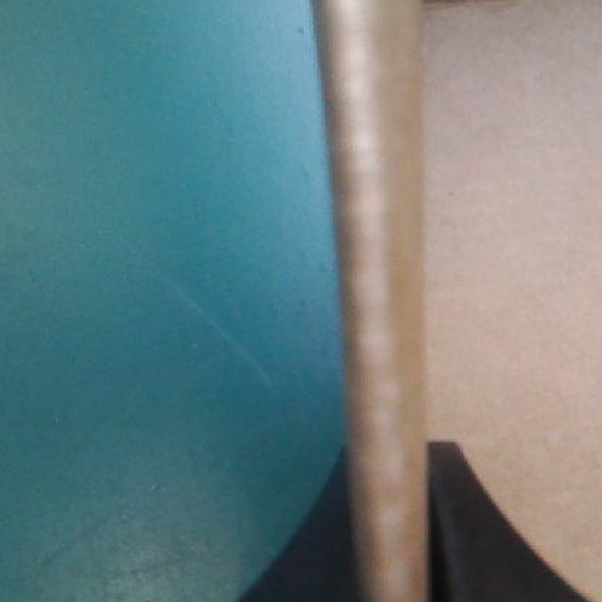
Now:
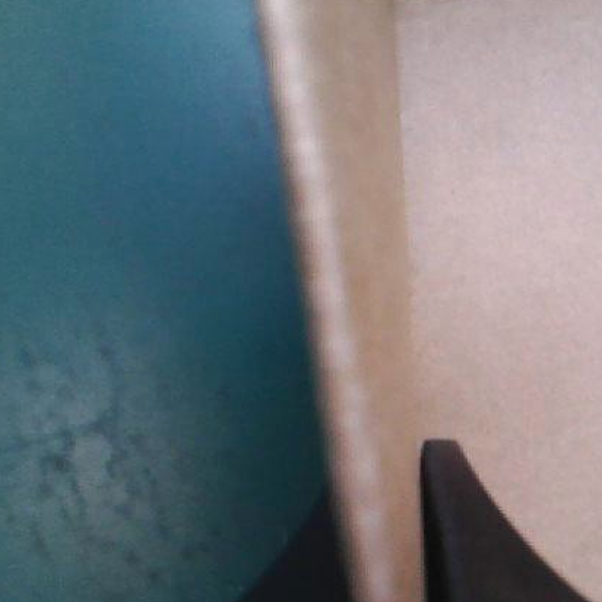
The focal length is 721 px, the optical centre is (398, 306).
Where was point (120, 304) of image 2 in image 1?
[311, 350]
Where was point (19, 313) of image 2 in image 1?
[258, 356]
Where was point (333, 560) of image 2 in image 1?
on the gripper
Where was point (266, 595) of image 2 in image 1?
on the gripper
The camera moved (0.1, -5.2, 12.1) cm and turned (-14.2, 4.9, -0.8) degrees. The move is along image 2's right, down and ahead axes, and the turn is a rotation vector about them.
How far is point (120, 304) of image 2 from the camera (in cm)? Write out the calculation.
In image 1: (311, 350)
Lens distortion: small
Without the rotation = (311, 350) rotated by (14.2, -4.9, 0.8) degrees = (246, 167)
Parallax in y = 167 - 304 = -137 px
Pixels from centre = 167 - 306 = -139 px
Depth = (focal length × move down - pixels from centre × move ahead) / parallax = (721 × (-5.2) - (-139) × 12.1) / (-137) = (-3749.2 - (-1681.9)) / (-137) = -2067.3 / (-137) = 15.1 cm
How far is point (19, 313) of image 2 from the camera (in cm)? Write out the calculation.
In image 1: (258, 356)
Lens distortion: small
Without the rotation = (258, 356) rotated by (14.2, -4.9, 0.8) degrees = (191, 172)
Parallax in x = 191 - 19 = 172 px
Pixels from centre = 191 - 398 = -207 px
Depth = (focal length × move right - pixels from centre × move ahead) / parallax = (721 × 0.1 - (-207) × 12.1) / 172 = (72.1 - (-2504.7)) / 172 = 2576.8 / 172 = 15.0 cm
